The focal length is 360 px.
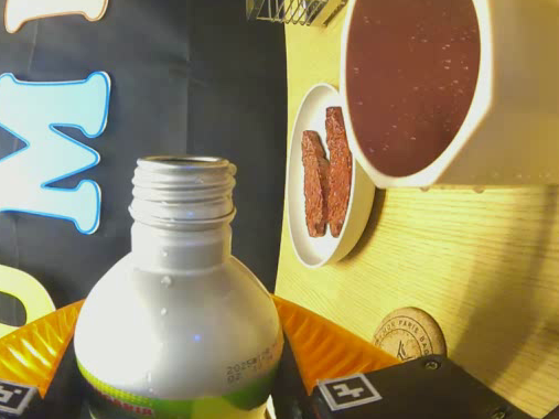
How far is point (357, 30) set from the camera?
0.356ft

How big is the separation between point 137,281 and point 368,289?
0.222 m

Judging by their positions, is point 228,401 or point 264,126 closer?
point 228,401

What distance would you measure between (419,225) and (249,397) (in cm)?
17.5

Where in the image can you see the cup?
(488, 64)

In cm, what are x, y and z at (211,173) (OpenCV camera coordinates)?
(-1.8, -1.1, 9.5)

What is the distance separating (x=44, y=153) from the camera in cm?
55.4

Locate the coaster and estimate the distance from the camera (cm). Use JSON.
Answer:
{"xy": [409, 333], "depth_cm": 20.7}

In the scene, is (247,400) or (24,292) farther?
(24,292)

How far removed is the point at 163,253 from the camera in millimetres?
94

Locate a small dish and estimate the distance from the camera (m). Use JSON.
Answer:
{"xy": [301, 228], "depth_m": 0.381}

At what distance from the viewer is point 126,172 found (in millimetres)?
586

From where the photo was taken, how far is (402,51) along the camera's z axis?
0.109 m

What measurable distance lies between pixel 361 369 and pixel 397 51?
0.116 meters

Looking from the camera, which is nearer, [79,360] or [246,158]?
[79,360]

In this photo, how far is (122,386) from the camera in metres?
0.083

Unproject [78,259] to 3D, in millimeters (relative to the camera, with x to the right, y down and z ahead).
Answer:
(-355, 118, 583)

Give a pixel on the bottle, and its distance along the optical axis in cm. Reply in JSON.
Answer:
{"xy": [178, 328], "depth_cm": 8.9}

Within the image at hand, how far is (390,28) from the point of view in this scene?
0.343ft

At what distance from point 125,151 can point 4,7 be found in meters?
0.528

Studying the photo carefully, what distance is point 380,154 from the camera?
3.98 inches
